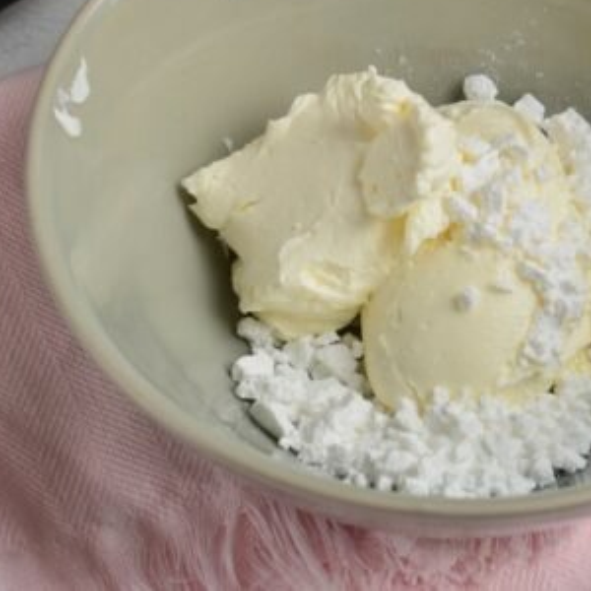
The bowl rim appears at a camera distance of 490mm.
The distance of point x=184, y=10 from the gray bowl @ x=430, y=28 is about 72mm.
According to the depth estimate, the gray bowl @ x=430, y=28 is 617mm from the camera.
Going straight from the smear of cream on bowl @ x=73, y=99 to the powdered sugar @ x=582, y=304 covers 137mm.
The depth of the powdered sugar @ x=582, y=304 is 558mm.
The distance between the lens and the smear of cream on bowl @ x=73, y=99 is 556mm.
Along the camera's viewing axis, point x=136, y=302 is 551mm out.
